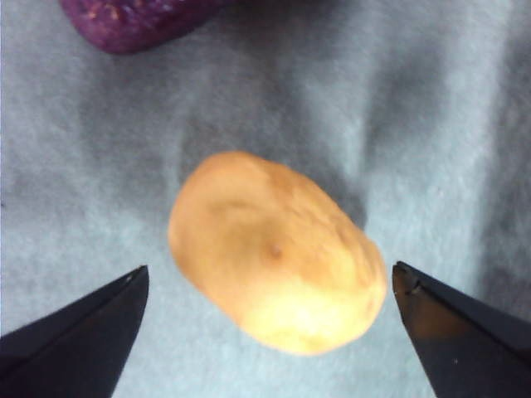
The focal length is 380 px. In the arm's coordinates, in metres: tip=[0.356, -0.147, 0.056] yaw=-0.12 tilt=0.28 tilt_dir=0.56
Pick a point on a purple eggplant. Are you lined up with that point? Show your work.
Purple eggplant: pixel (133, 20)
Spot straight below the gripper: (271, 275)
Error right in the picture ~ -0.042 m
Error up in the picture ~ 0.086 m
Picture right, in the arm's axes = (cos(yaw), sin(yaw)) = (cos(-0.12), sin(-0.12)) = (0.993, -0.120)
Picture up, in the arm's axes = (-sin(yaw), cos(yaw)) = (0.120, 0.993)
Move = error right * picture right + error up * picture up = -0.042 * (0.993, -0.120) + 0.086 * (0.120, 0.993) = (-0.031, 0.090) m
Goal = tip + move = (0.356, -0.147) + (-0.031, 0.090) = (0.325, -0.057) m
Length of the move = sqrt((-0.031)**2 + 0.090**2) = 0.095 m
Lined up (within 0.02 m)? 0.095 >= 0.02, so no
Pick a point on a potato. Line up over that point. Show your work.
Potato: pixel (278, 253)
Spot straight below the gripper: (271, 275)
Error right in the picture ~ 0.000 m
Error up in the picture ~ 0.012 m
Picture right, in the arm's axes = (cos(yaw), sin(yaw)) = (cos(-0.12), sin(-0.12)) = (0.993, -0.120)
Picture up, in the arm's axes = (-sin(yaw), cos(yaw)) = (0.120, 0.993)
Move = error right * picture right + error up * picture up = 0.000 * (0.993, -0.120) + 0.012 * (0.120, 0.993) = (0.001, 0.012) m
Goal = tip + move = (0.356, -0.147) + (0.001, 0.012) = (0.357, -0.135) m
Length of the move = sqrt(0.001**2 + 0.012**2) = 0.012 m
Lined up before moving (within 0.02 m)? 0.012 < 0.02, so yes
